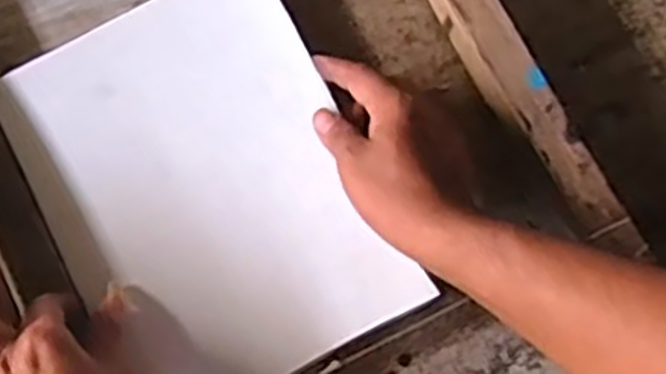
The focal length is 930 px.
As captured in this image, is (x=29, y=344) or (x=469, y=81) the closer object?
(x=29, y=344)

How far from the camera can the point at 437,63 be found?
0.663 metres

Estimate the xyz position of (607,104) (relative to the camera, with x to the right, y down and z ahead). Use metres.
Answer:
(0.187, -0.057, 0.660)

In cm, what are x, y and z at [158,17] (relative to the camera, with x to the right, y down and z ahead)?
(-11.9, -11.6, 62.6)

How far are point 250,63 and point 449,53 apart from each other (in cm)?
14.2

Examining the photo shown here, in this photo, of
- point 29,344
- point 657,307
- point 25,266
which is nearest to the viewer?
point 657,307

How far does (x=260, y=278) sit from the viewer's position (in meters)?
0.617

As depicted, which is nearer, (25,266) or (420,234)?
(420,234)

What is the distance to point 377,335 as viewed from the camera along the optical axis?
2.035ft

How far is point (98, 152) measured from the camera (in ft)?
2.006

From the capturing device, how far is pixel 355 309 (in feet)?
2.007

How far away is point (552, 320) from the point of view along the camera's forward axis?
500 millimetres

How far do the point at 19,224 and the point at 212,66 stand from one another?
169 millimetres

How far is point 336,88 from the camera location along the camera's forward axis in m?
0.620

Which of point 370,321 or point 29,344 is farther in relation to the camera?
point 370,321

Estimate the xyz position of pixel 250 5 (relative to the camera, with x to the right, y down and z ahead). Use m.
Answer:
(-0.057, -0.124, 0.628)

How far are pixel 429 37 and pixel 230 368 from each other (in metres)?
0.268

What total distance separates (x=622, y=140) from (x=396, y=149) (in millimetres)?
186

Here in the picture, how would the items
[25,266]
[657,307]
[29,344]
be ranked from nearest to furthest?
[657,307]
[29,344]
[25,266]

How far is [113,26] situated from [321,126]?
15.9 centimetres

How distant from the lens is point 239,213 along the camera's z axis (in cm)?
61.9

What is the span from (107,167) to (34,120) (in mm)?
61

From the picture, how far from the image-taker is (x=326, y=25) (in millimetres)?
666
